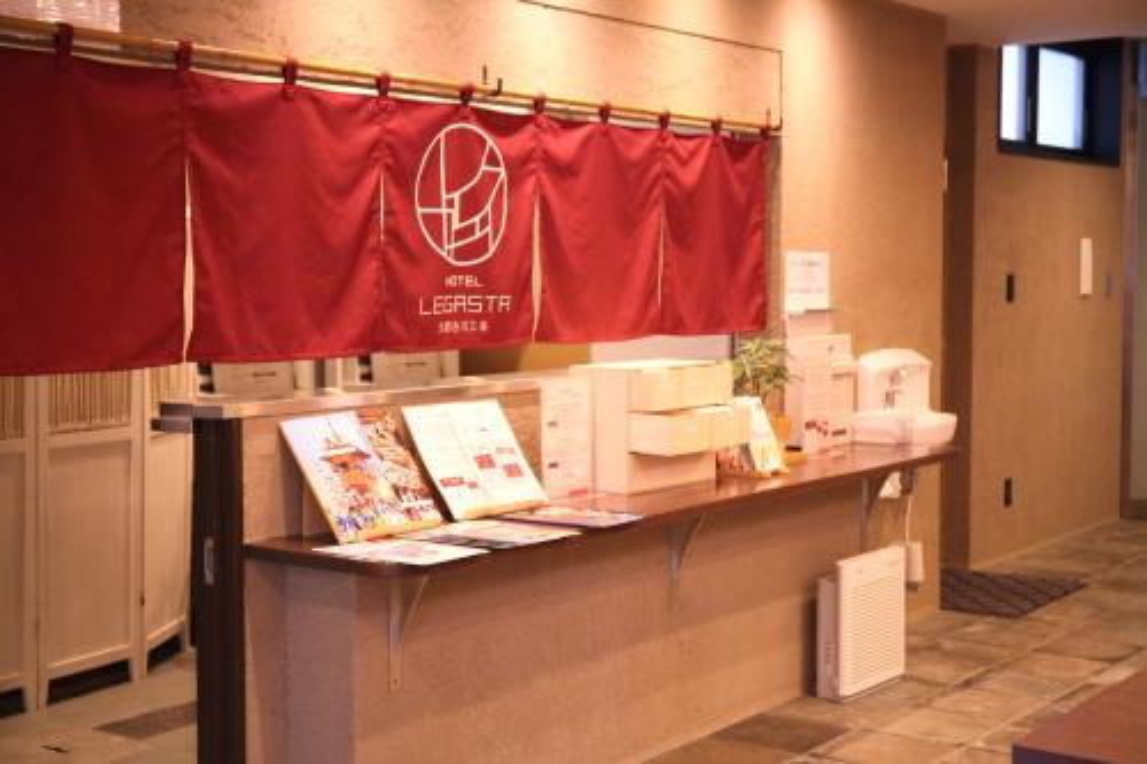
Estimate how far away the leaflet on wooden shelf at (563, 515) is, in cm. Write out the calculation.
Edges: (501, 515), (642, 517)
Actual span ≈ 40.8 cm
Apparent span = √((642 - 501)² + (517 - 515)²) = 141 px
Focal length ≈ 1530 px
Distance from the camera = focal length × actual span / apparent span = 1530 × 40.8 / 141 = 442.7 cm
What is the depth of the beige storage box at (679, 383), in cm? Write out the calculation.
Edges: (627, 387), (733, 384)
Actual span ≈ 34.4 cm
Apparent span = √((733 - 627)² + (387 - 384)²) = 106 px
Distance from the camera = focal length × actual span / apparent span = 1530 × 34.4 / 106 = 496.5 cm
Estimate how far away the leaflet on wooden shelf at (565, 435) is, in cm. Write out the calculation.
Edges: (566, 373), (568, 496)
Actual span ≈ 39.0 cm
Apparent span = √((568 - 566)² + (496 - 373)²) = 123 px
Distance from the camera = focal length × actual span / apparent span = 1530 × 39.0 / 123 = 485.1 cm
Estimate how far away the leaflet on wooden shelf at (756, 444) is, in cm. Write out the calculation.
Edges: (752, 395), (753, 475)
Actual span ≈ 28.0 cm
Apparent span = √((753 - 752)² + (475 - 395)²) = 80 px
Distance from the camera = focal length × actual span / apparent span = 1530 × 28.0 / 80 = 535.5 cm
